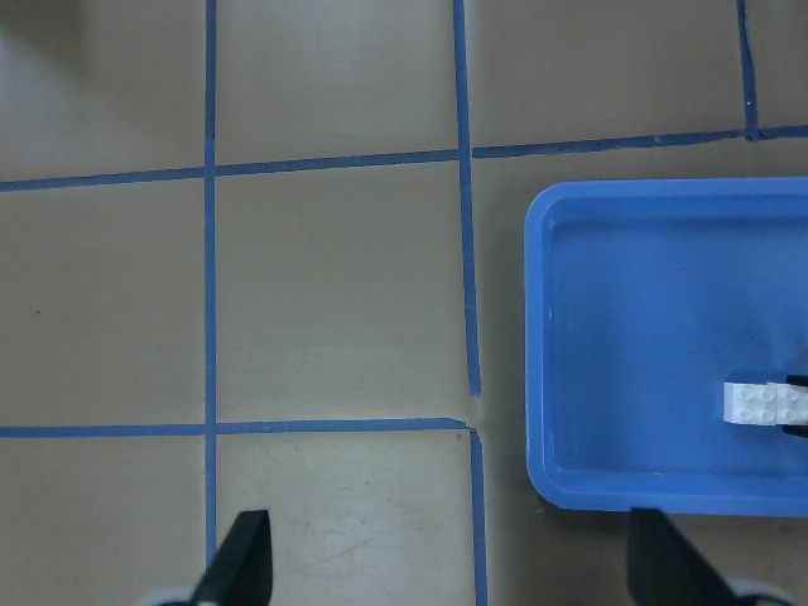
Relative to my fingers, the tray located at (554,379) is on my right.
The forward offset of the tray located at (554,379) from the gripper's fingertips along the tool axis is 33.9 cm.
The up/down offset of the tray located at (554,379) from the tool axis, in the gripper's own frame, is 4.2 cm down.
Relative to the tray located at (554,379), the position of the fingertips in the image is lower.
